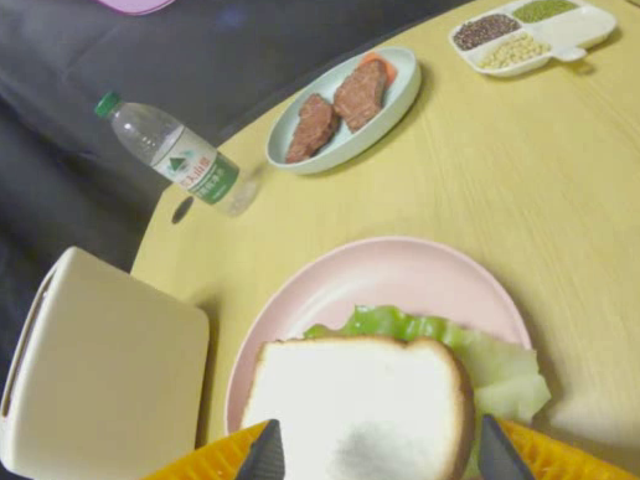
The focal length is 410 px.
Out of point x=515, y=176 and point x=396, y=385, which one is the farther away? point x=515, y=176
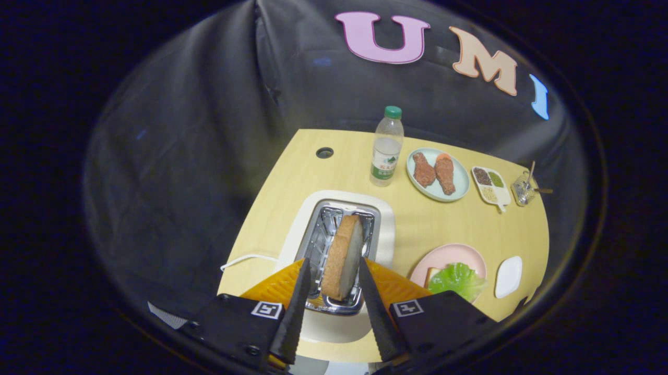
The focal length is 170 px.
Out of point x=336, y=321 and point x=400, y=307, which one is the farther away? point x=336, y=321
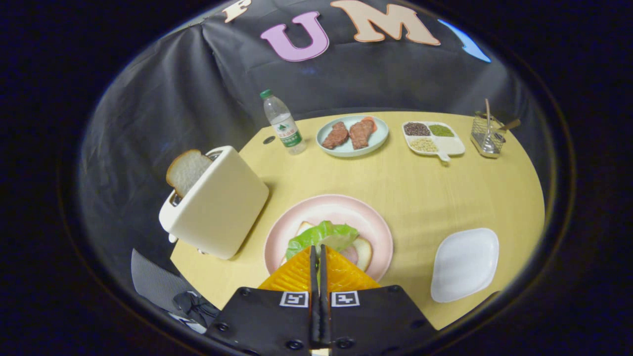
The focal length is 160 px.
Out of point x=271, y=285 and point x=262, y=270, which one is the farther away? point x=262, y=270
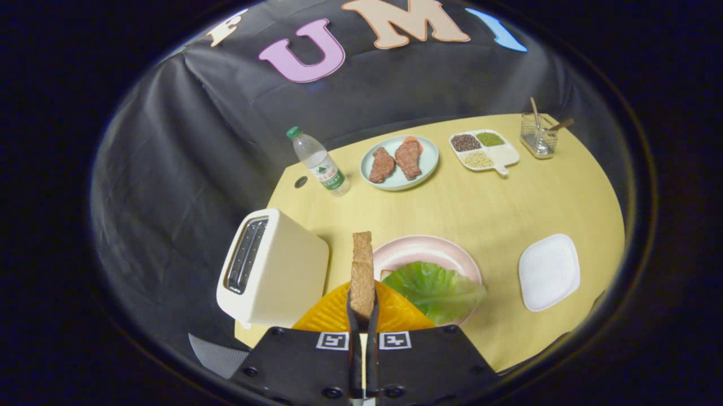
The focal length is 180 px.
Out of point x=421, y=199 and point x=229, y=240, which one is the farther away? point x=229, y=240
